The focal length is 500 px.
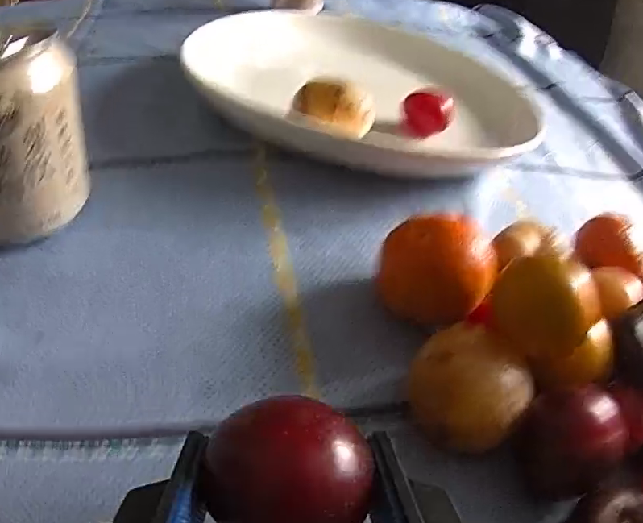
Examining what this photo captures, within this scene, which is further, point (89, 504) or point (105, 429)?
point (105, 429)

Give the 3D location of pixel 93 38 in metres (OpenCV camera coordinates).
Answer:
(-0.213, -0.223, 0.409)

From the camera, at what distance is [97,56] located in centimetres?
37.2

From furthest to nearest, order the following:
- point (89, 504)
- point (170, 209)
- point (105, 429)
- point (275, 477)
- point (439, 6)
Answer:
point (439, 6) → point (170, 209) → point (105, 429) → point (89, 504) → point (275, 477)

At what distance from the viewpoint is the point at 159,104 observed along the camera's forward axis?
0.31 meters

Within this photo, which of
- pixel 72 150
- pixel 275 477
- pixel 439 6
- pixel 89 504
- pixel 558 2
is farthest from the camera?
pixel 558 2

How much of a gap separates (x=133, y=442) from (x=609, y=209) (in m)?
0.35

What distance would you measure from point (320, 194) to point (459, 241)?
9.6 centimetres

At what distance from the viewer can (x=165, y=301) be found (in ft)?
0.63

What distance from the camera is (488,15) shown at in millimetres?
704

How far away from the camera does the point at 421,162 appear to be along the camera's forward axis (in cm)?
25.0

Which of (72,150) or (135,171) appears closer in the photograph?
(72,150)

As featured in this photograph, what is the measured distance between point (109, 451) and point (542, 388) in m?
0.16

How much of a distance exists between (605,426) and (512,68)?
500 millimetres

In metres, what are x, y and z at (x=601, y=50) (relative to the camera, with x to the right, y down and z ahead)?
(0.991, -0.774, 1.443)

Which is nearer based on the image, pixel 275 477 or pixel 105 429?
pixel 275 477

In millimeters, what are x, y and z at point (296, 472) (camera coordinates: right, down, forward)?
(-5, 41, 91)

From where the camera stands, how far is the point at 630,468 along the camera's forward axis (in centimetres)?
15.9

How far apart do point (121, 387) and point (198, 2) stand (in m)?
0.51

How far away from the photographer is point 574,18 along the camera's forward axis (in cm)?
136.0

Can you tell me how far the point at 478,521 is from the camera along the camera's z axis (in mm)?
144

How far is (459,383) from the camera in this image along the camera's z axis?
0.503 ft

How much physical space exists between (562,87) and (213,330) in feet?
1.60
